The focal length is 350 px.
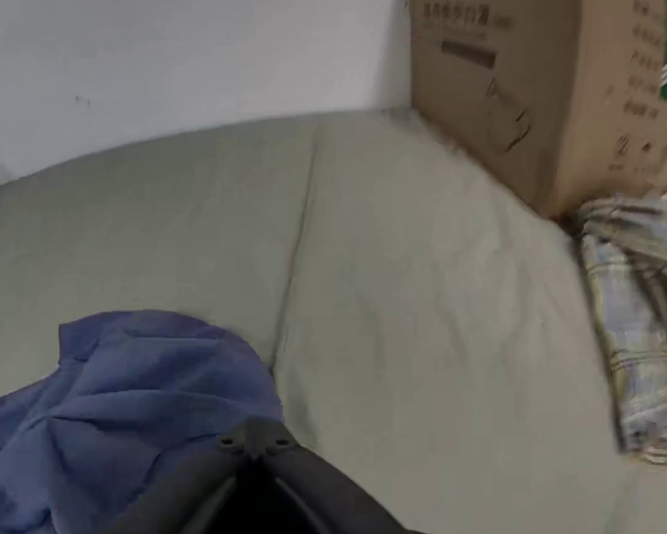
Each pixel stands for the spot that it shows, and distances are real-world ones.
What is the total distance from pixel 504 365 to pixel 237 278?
12.04 inches

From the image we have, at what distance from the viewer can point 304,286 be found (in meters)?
0.390

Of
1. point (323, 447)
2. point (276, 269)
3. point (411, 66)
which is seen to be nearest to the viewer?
point (323, 447)

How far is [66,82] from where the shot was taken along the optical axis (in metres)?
0.680

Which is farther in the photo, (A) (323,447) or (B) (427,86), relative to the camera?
(B) (427,86)

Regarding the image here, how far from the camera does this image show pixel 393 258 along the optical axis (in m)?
0.426

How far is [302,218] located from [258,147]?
30.6 cm

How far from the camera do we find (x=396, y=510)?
215mm

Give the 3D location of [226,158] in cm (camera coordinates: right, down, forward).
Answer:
(-21.3, -22.5, 67.6)

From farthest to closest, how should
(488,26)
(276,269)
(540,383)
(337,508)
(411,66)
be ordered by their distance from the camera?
(411,66), (488,26), (276,269), (540,383), (337,508)

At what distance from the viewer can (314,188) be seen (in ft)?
1.849

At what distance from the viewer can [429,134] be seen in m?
0.759

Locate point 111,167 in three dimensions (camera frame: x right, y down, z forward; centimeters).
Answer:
(-52.4, -25.0, 70.8)

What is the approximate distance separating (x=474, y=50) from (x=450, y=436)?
0.668 meters

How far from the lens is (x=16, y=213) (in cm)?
57.6

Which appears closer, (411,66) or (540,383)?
(540,383)

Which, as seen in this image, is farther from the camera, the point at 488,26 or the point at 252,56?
the point at 252,56

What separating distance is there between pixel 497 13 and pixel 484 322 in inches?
20.71

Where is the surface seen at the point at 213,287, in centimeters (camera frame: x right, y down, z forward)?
(-13.9, 2.4, 38.9)

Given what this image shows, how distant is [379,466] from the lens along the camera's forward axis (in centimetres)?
24.2

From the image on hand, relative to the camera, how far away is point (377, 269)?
1.353ft

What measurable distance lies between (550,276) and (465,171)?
0.281 metres

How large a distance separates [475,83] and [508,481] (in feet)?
2.203
